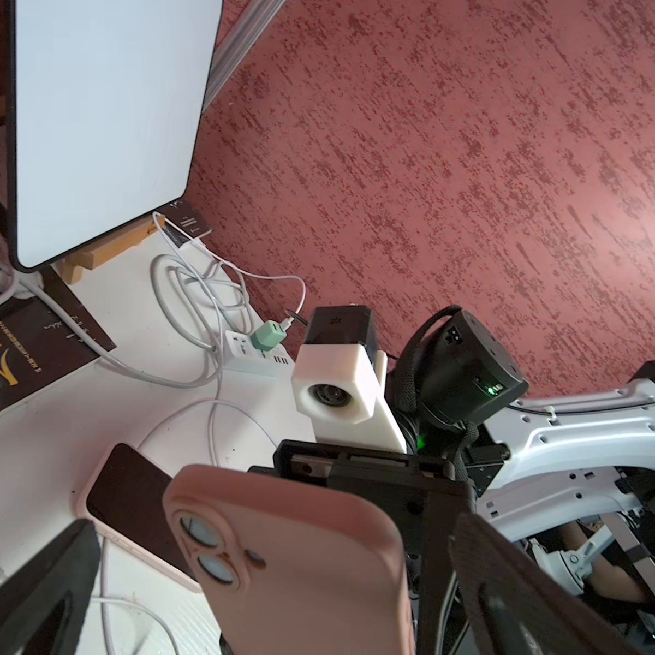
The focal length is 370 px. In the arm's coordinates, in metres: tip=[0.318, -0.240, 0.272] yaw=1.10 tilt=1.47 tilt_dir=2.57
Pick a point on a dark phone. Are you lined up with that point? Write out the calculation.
Dark phone: pixel (125, 499)
Going straight down, the gripper lands at: (276, 532)
Offset right in the picture ≈ 0.052 m (as if seen from straight overhead; perspective puts the point's pixel left of the landing spot)
Offset up in the picture ≈ 0.139 m
Picture right, in the arm's axes = (cos(yaw), sin(yaw)) = (cos(1.10), sin(1.10)) = (0.454, 0.891)
Picture up, in the arm's axes = (-sin(yaw), cos(yaw)) = (-0.891, 0.454)
Move = offset right * picture right + offset up * picture up = 0.052 * (0.454, 0.891) + 0.139 * (-0.891, 0.454) = (-0.100, 0.109) m
Target = tip + move = (0.318, -0.240) + (-0.100, 0.109) = (0.218, -0.131) m
Length of the move = sqrt((-0.100)^2 + 0.109^2) = 0.148 m
Lined up (within 0.02 m)? 0.148 >= 0.02, so no
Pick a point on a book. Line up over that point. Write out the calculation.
Book: pixel (5, 353)
Going straight down, the gripper lands at: (276, 532)
Offset right in the picture ≈ -0.094 m
Offset up in the picture ≈ 0.203 m
Picture right, in the arm's axes = (cos(yaw), sin(yaw)) = (cos(1.10), sin(1.10)) = (0.454, 0.891)
Picture up, in the arm's axes = (-sin(yaw), cos(yaw)) = (-0.891, 0.454)
Move = offset right * picture right + offset up * picture up = -0.094 * (0.454, 0.891) + 0.203 * (-0.891, 0.454) = (-0.224, 0.008) m
Target = tip + move = (0.318, -0.240) + (-0.224, 0.008) = (0.094, -0.232) m
Length of the move = sqrt((-0.224)^2 + 0.008^2) = 0.224 m
Lined up to begin with (within 0.02 m)? 0.224 >= 0.02, so no
